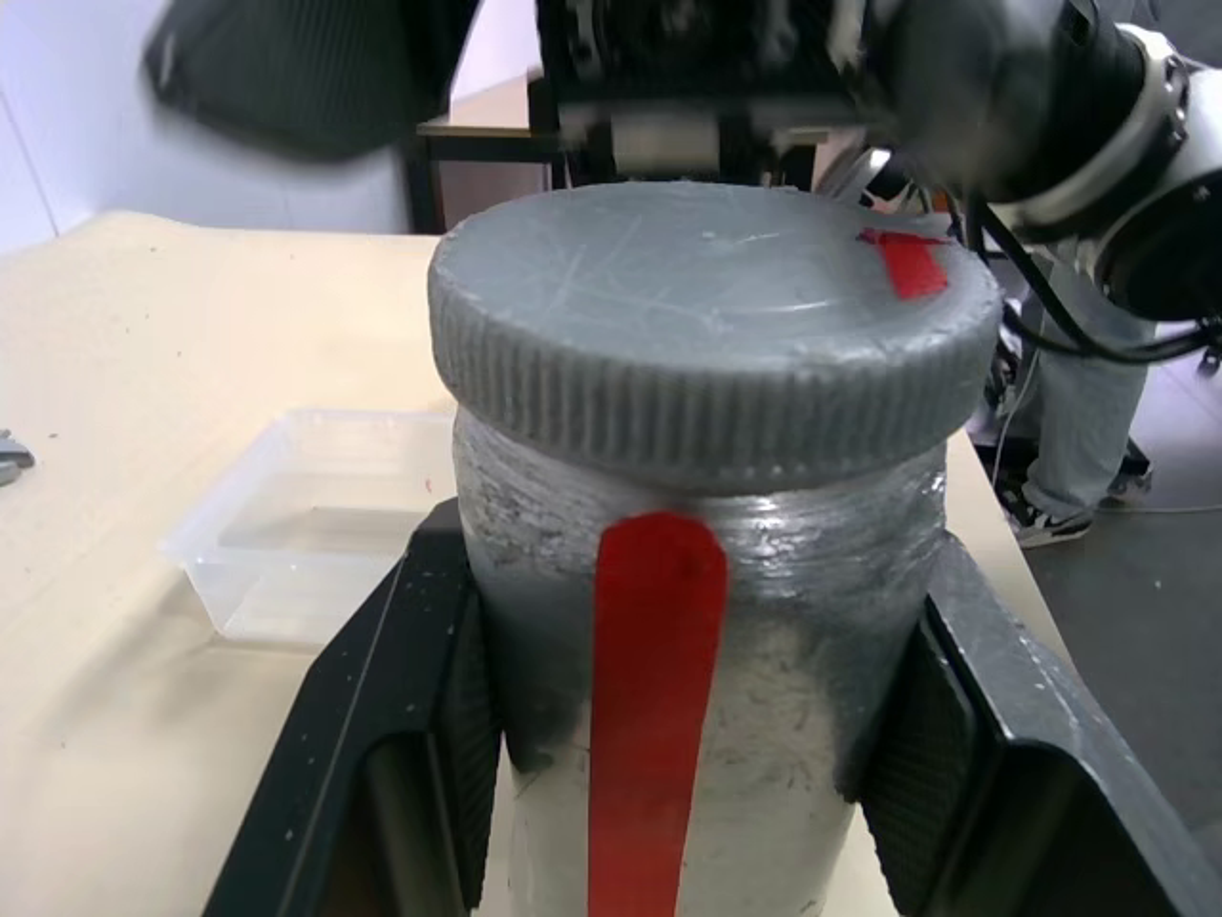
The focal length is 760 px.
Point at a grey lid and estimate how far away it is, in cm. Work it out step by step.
Position in the image: (684, 335)
Edge pixels: (430, 313), (987, 360)
Span in the image = √((987 - 430)² + (360 - 313)²) = 559 px
Actual span ≈ 4.5 cm
Depth = focal length · actual span / span in the image = 760 · 4.5 / 559 = 6.1 cm
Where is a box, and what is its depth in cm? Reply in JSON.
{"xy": [312, 516], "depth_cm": 32.5}
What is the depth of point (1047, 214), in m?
0.259
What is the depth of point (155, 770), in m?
0.223
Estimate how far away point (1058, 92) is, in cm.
21.9
